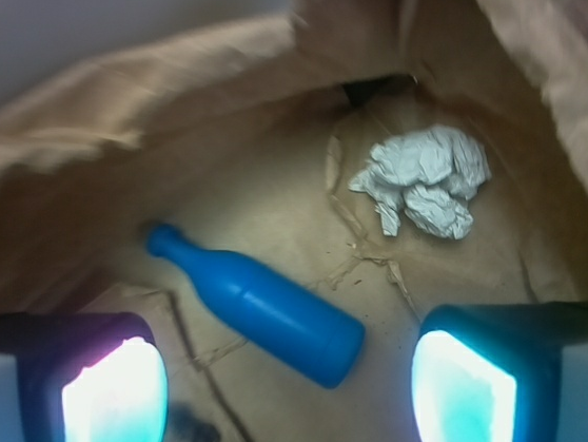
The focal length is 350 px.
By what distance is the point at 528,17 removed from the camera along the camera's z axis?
84 mm

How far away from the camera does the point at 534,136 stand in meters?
0.15

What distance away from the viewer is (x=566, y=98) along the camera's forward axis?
0.286 feet

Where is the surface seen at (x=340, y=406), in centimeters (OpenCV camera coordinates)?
(2.2, 8.8, 16.4)

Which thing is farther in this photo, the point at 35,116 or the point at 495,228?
the point at 495,228

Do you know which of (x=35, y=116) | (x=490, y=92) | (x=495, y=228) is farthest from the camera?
(x=495, y=228)

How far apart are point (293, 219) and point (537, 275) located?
0.12 meters

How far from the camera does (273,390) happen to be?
16.5 centimetres

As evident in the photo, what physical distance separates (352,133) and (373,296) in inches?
3.29

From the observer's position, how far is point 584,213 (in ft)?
0.46

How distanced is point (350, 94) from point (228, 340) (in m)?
0.14

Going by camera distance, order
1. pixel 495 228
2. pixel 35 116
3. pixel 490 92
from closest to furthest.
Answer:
pixel 35 116 → pixel 490 92 → pixel 495 228

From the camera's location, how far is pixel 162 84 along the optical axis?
0.311 ft

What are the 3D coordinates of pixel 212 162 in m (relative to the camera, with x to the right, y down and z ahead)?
(-0.043, -0.030, 0.180)

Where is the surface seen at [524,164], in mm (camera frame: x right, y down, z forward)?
(106, -26, 158)

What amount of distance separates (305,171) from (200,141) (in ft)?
0.19

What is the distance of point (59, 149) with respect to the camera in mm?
89

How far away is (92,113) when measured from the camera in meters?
0.09

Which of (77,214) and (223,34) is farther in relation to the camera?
(77,214)

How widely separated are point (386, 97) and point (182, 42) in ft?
0.40

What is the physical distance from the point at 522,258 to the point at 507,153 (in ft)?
0.17

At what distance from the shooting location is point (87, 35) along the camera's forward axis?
0.373 feet

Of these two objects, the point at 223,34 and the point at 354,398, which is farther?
the point at 354,398
